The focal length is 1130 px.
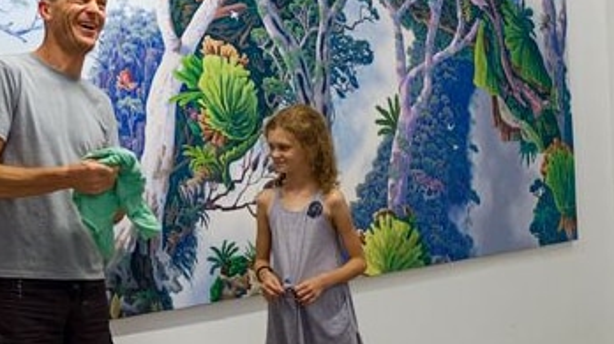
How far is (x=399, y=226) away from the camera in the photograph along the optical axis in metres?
4.62

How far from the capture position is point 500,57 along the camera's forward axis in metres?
5.14

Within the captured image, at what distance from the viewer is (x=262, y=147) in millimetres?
4107

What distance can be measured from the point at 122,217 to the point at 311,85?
3.56 ft

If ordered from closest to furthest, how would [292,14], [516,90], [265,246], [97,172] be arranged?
[97,172]
[265,246]
[292,14]
[516,90]

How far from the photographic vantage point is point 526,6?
17.4ft

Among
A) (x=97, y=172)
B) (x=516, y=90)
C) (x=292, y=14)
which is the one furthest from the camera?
(x=516, y=90)

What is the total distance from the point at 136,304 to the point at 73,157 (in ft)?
2.63

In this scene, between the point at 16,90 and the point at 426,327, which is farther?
the point at 426,327

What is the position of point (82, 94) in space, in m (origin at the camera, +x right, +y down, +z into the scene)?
(-0.63, -0.22, 3.14)

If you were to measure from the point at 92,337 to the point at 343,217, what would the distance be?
840mm

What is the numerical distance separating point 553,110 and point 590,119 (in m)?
0.38

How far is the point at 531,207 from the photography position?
5282 mm

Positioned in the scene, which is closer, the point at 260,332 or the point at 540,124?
the point at 260,332

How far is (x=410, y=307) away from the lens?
472 centimetres

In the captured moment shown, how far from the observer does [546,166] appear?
17.6ft

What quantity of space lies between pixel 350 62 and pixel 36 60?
1.65m

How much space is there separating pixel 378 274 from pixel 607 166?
1822mm

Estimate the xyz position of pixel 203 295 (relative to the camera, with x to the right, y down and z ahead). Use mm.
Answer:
(-357, 427, 3882)

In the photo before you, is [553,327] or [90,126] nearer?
[90,126]

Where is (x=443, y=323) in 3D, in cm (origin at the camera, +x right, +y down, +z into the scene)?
(59, 66, 487)

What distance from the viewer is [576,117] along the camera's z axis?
5.64 meters

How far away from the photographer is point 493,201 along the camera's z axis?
5072 millimetres
